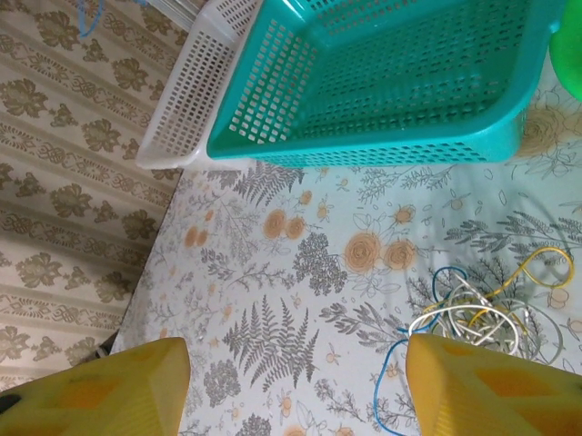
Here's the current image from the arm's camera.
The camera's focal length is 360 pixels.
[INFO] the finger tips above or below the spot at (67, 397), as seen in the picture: above
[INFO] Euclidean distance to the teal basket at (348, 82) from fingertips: 16.4 inches
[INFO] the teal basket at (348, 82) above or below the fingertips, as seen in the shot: above
